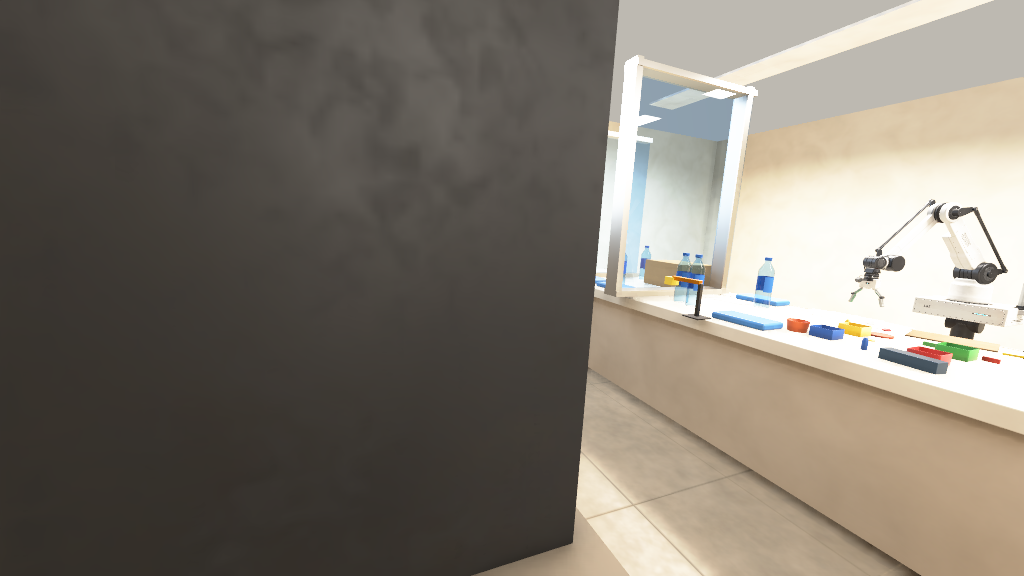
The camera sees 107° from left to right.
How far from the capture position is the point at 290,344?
24.8 cm

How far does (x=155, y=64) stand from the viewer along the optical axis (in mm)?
201

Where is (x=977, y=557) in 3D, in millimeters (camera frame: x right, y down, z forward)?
(1511, 875, 1230)

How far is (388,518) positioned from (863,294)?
572.8 cm

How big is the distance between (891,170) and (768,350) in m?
3.981

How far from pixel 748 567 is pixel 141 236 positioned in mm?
1938

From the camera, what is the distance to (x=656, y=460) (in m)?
2.047

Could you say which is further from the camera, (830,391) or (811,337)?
(811,337)

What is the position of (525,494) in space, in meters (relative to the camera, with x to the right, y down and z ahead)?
(0.012, 0.186, 0.342)

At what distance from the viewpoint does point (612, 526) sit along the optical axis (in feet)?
5.158

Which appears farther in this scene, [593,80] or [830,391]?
[830,391]

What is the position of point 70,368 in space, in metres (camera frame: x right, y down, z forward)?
(-0.242, 0.044, 0.208)

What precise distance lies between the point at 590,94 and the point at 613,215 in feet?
8.069

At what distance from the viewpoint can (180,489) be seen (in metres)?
0.238

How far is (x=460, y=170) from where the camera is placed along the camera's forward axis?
272 millimetres

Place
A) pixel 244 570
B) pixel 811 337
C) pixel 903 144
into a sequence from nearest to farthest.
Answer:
pixel 244 570 → pixel 811 337 → pixel 903 144

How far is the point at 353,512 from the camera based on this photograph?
0.283 m

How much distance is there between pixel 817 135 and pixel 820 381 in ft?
14.938

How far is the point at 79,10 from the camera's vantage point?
0.187 metres

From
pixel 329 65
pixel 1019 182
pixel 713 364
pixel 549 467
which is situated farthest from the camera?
pixel 1019 182

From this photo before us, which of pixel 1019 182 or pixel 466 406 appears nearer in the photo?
pixel 466 406

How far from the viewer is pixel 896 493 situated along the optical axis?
1.412 meters

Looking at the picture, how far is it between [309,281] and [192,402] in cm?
9.9
